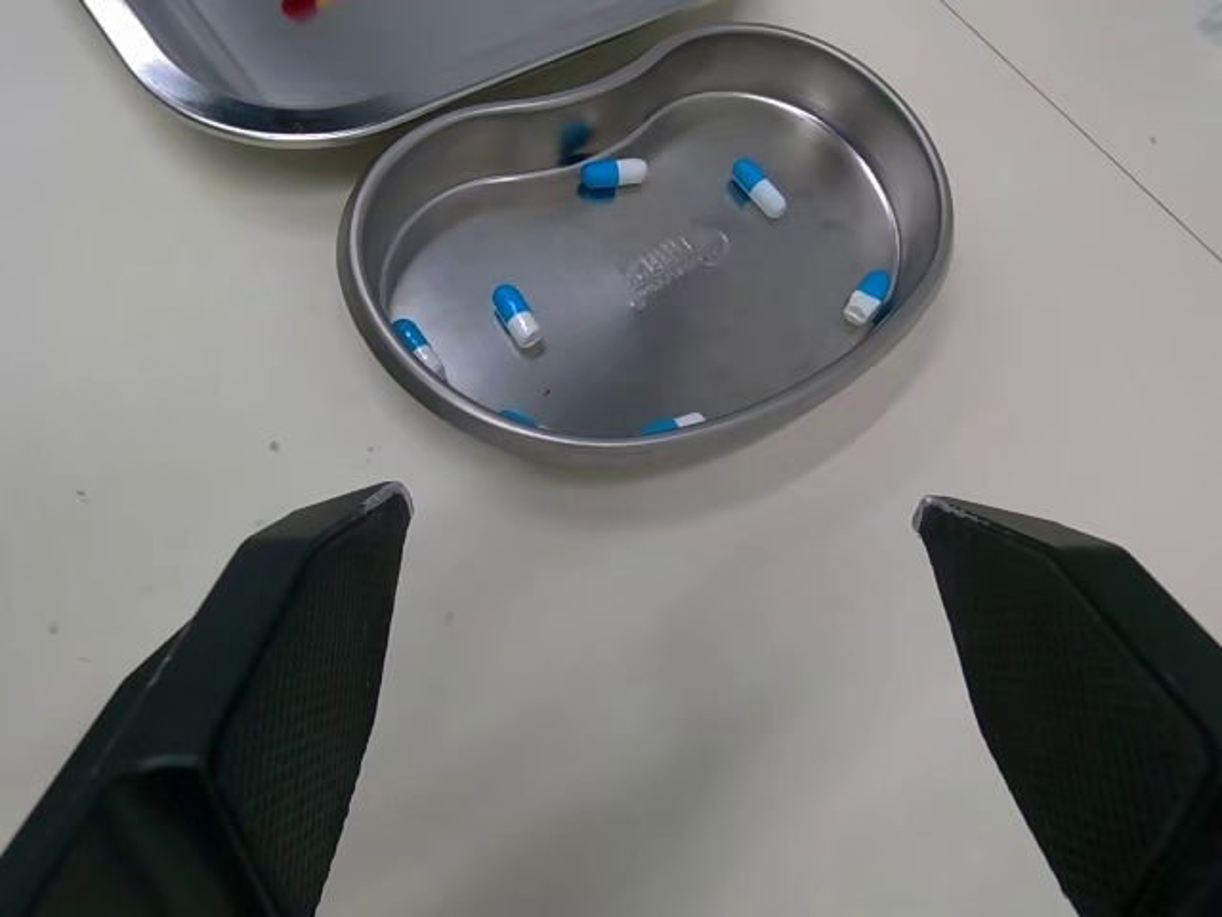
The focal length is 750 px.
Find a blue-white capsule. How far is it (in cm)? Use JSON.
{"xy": [753, 180], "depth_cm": 23.1}
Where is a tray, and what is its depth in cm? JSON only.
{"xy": [680, 304], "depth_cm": 21.4}
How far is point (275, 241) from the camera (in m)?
0.199
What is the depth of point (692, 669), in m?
0.167
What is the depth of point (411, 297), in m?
0.198
